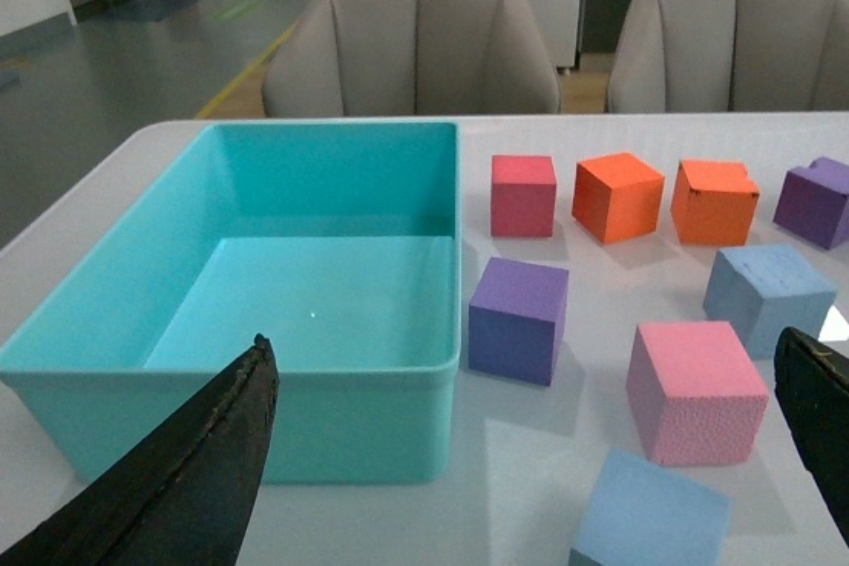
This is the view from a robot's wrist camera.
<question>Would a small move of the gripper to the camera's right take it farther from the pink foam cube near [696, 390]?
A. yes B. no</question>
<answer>B</answer>
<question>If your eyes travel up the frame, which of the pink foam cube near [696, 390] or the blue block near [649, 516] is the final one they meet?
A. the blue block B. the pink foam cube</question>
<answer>B</answer>
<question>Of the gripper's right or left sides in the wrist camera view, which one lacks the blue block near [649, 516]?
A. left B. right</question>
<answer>A</answer>
